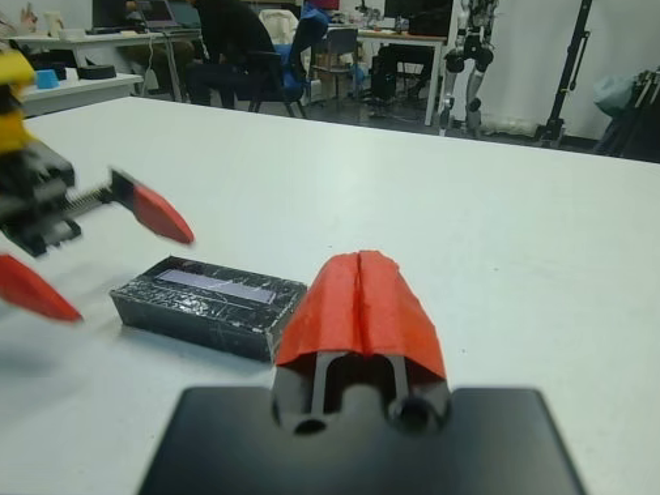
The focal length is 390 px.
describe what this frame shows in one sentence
A wrist camera looks over its closed red-tipped gripper at a scuffed dark box on a white table, with another red-fingered gripper at left and an office or lab behind.

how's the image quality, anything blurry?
left gripper is blurred

What's the camera depth reading for the point at (209, 303)? Report lengths in centimetres.
25.5

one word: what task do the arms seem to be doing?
grasping

dist the point at (209, 303) to the point at (424, 376)? Report lengths in centimetres.
20.9

